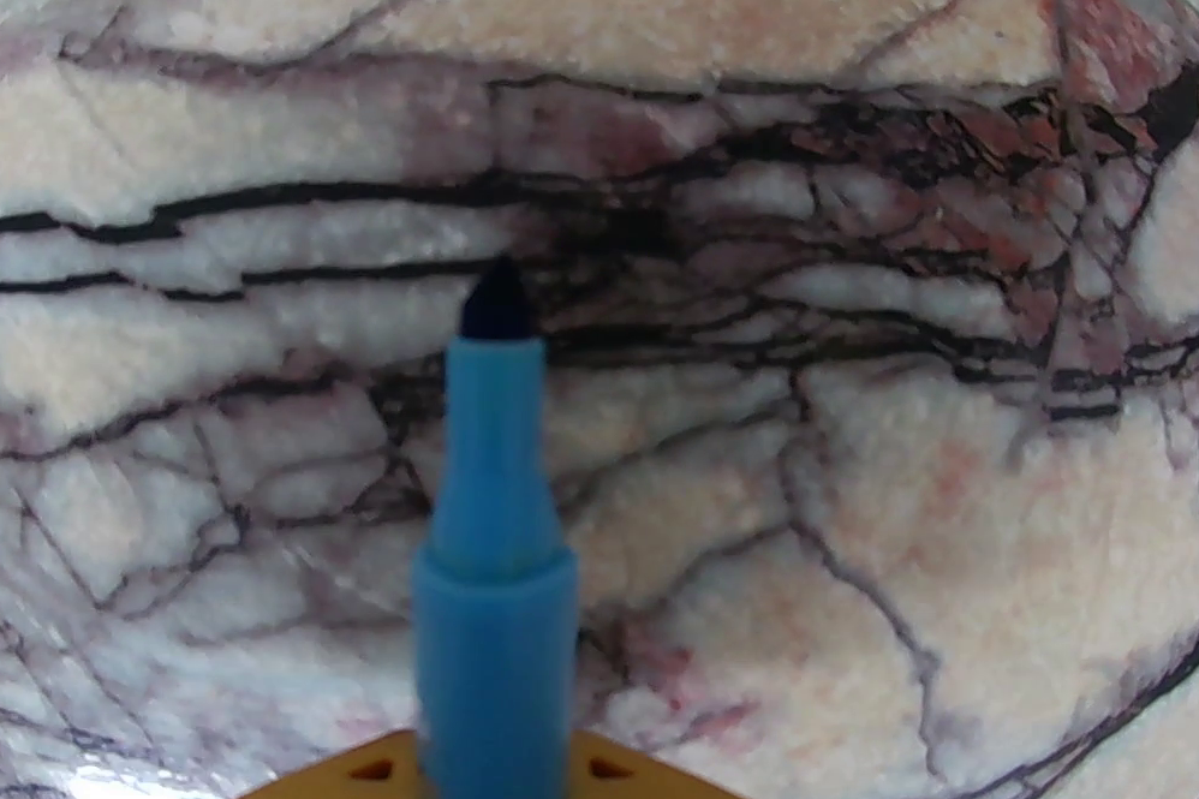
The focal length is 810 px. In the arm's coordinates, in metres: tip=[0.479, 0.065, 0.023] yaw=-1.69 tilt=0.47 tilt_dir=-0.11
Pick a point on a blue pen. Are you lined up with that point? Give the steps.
Blue pen: at (491, 546)
Where the gripper would land: (513, 704)
Error right in the picture ≈ -0.002 m
Error up in the picture ≈ 0.028 m
Picture right, in the arm's axes = (cos(yaw), sin(yaw)) = (cos(-1.69), sin(-1.69)) = (-0.119, -0.993)
Picture up, in the arm's axes = (-sin(yaw), cos(yaw)) = (0.993, -0.119)
Move = error right · picture right + error up · picture up = -0.002 · (-0.119, -0.993) + 0.028 · (0.993, -0.119) = (0.028, -0.001) m
Target = tip + move = (0.479, 0.065) + (0.028, -0.001) = (0.507, 0.064) m
Distance to move = √(0.028² + (-0.001)²) = 0.028 m
Lined up (within 0.02 m)? 0.028 ≥ 0.02, so no
